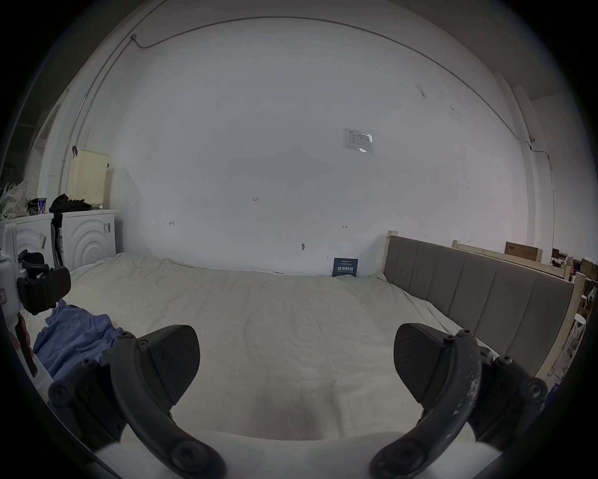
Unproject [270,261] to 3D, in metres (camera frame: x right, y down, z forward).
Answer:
(-0.190, 0.144, 1.171)

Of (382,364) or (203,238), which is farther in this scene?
(203,238)

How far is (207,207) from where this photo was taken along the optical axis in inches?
43.19

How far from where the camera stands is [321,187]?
1.136 metres

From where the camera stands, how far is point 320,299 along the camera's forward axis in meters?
0.765

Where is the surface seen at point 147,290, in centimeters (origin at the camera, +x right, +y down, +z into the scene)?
(-66.4, 22.1, 56.8)

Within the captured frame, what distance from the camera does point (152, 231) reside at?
42.58 inches

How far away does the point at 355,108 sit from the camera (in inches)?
42.12

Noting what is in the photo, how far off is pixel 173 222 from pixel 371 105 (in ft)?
5.826

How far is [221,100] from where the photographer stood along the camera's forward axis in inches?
39.01

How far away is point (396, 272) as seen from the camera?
0.957 m

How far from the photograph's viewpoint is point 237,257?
1.152 metres

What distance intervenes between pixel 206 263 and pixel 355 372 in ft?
3.728

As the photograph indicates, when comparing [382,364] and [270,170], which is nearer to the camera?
[382,364]

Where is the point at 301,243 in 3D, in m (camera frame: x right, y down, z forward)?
(0.014, 0.022, 1.172)

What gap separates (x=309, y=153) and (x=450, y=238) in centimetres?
147.5

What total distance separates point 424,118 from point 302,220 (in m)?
1.502

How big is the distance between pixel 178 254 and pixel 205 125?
38.63 inches

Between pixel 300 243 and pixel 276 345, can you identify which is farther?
pixel 300 243

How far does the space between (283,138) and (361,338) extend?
1199 millimetres

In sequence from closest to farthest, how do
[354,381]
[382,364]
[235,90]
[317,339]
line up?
[354,381] < [382,364] < [317,339] < [235,90]

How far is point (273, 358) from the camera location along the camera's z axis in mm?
389

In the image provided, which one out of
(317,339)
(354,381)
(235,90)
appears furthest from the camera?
(235,90)
